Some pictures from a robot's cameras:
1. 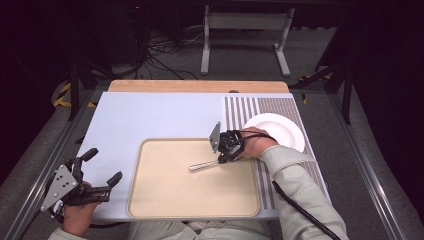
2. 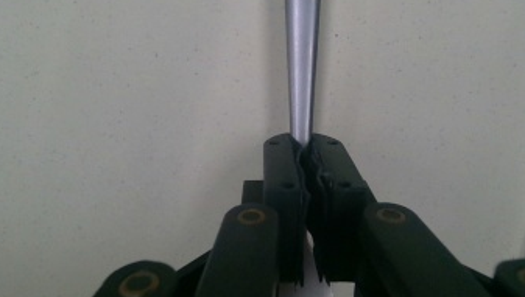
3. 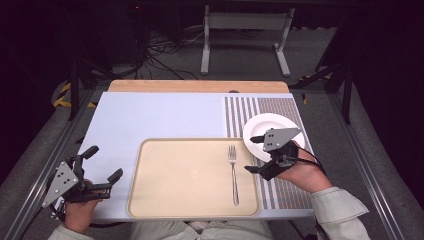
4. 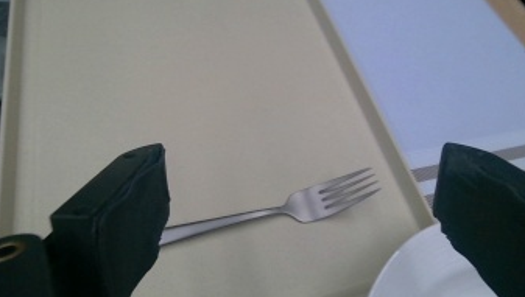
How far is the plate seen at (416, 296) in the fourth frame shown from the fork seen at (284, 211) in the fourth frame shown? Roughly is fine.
approx. 0.09 m
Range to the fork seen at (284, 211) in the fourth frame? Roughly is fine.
approx. 0.23 m
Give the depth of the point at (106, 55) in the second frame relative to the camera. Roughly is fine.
approx. 0.12 m
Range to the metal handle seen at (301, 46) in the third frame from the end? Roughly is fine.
approx. 0.09 m
